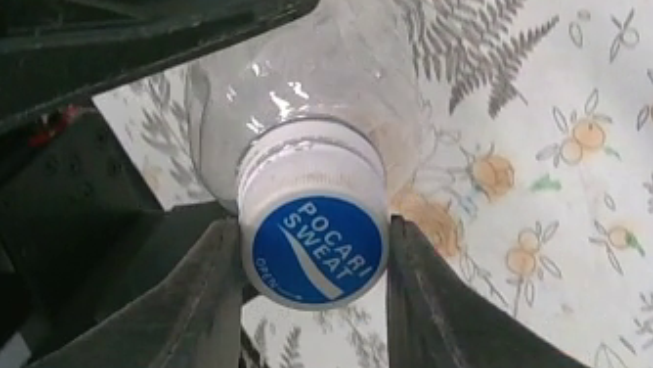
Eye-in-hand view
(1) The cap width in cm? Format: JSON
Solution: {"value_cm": 2.7}
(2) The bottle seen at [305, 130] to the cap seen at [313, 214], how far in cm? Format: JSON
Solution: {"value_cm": 2.2}
